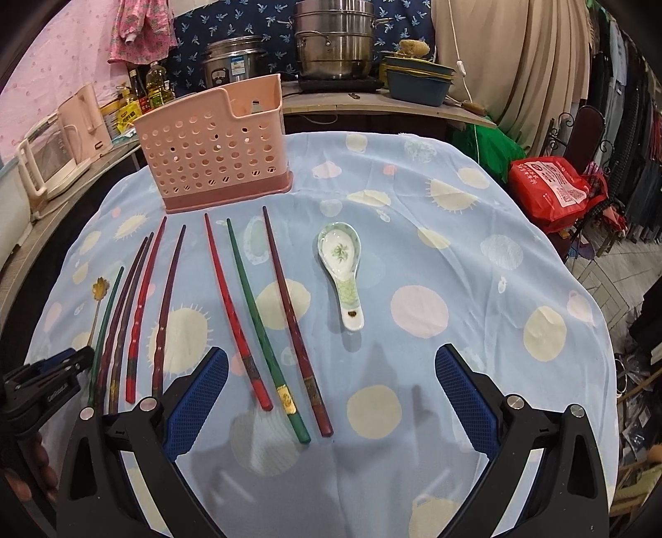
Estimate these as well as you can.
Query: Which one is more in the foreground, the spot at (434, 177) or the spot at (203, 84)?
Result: spot at (434, 177)
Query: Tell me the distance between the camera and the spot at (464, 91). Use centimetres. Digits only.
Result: 73.9
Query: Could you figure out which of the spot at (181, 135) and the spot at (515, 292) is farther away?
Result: spot at (181, 135)
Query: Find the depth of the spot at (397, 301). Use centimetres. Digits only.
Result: 19.4
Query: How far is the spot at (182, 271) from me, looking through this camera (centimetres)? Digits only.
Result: 22.5
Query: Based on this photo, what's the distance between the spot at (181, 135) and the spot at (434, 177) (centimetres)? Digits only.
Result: 31.6
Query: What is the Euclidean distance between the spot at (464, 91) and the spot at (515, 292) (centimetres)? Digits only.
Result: 103.7
